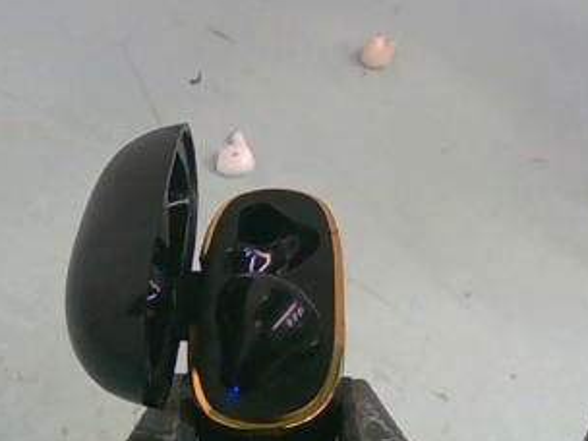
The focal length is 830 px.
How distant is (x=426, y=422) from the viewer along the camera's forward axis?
31.8 cm

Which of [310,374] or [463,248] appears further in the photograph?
[463,248]

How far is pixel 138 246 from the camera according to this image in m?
0.113

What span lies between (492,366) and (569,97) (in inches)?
8.78

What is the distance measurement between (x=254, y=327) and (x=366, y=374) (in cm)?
22.1

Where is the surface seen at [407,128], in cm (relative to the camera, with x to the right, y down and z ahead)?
(6.0, -4.8, 45.2)

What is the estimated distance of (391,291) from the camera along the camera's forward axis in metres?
0.365

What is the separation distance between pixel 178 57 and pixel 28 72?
0.263 feet

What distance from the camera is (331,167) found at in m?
0.417

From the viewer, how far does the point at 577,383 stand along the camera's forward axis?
34.7cm

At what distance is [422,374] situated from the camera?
335 mm

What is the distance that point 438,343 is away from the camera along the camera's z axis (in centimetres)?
34.9

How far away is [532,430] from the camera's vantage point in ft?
1.067

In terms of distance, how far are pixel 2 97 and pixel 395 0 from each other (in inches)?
10.26

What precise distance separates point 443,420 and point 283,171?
0.148m

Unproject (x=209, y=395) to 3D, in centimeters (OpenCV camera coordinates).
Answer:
(-1.2, 2.4, 11.3)

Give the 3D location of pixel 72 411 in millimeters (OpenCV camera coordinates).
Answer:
(-80, 69, 293)

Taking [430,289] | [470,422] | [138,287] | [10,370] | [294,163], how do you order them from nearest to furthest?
[138,287], [10,370], [470,422], [430,289], [294,163]

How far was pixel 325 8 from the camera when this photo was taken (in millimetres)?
523

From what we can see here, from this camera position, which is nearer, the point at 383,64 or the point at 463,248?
the point at 463,248

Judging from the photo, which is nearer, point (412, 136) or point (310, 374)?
point (310, 374)

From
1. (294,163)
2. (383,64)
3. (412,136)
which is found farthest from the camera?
(383,64)

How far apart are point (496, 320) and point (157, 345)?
276 millimetres
